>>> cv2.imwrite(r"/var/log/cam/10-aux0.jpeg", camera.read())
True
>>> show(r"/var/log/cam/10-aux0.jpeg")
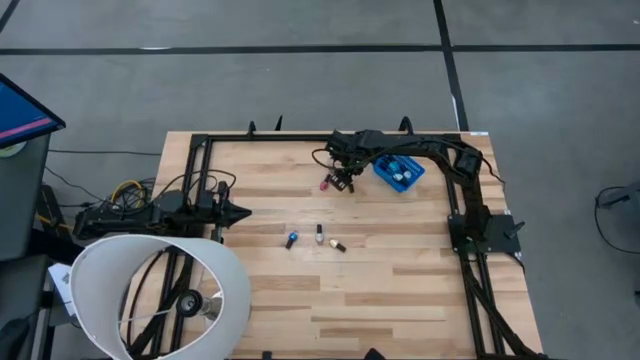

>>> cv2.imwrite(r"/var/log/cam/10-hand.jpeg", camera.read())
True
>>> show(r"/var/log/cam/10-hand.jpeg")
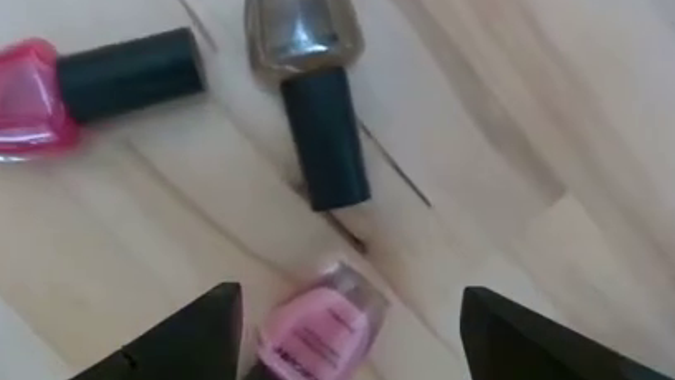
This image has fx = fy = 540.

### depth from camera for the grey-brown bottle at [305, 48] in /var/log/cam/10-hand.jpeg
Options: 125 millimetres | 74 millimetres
125 millimetres

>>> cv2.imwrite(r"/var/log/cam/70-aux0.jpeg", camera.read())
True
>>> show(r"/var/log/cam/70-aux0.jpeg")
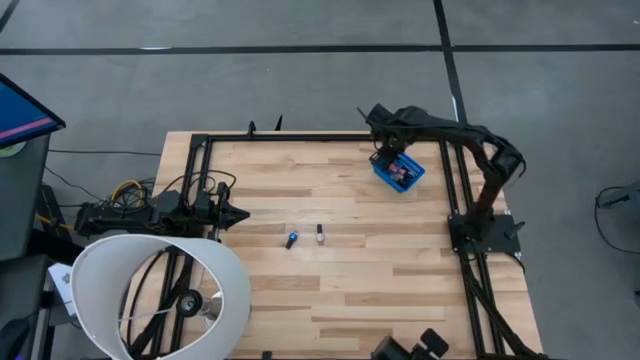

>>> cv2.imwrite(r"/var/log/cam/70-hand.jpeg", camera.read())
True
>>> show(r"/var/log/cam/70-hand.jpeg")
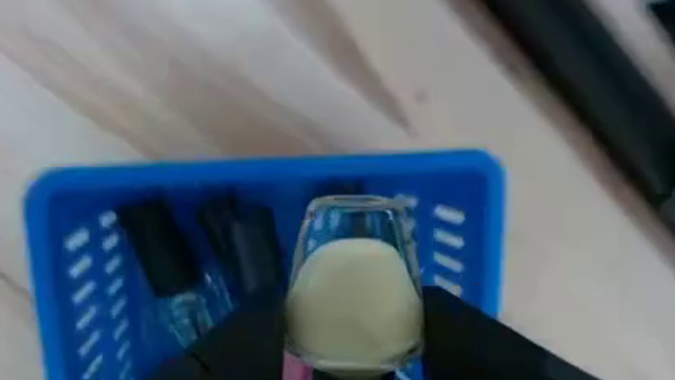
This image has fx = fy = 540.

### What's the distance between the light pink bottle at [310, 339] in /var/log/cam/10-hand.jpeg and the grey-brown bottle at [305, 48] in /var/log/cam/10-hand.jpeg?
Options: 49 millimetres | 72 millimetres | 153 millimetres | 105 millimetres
72 millimetres

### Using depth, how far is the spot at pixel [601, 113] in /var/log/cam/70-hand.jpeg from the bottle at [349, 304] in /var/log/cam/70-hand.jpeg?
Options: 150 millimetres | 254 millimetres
150 millimetres

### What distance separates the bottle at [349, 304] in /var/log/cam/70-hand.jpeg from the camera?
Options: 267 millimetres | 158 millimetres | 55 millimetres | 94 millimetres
94 millimetres

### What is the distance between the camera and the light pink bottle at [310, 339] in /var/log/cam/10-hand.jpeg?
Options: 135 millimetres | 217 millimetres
135 millimetres

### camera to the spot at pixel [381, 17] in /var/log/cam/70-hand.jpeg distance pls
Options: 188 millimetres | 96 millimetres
188 millimetres

